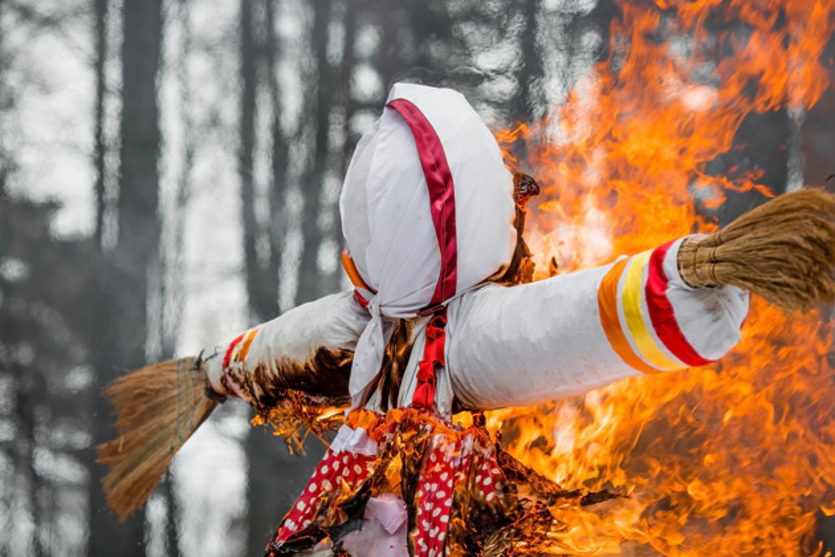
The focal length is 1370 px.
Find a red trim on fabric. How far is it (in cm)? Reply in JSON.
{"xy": [436, 194], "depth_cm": 223.4}
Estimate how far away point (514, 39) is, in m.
3.668
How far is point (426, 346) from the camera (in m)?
2.272
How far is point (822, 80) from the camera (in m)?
3.249
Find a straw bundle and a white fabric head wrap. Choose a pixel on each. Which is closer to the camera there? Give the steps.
Straw bundle: at (151, 427), depth ≈ 288.3 cm
White fabric head wrap: at (408, 214), depth ≈ 225.2 cm
Depths: 225.2 < 288.3
Closer to the camera: white fabric head wrap
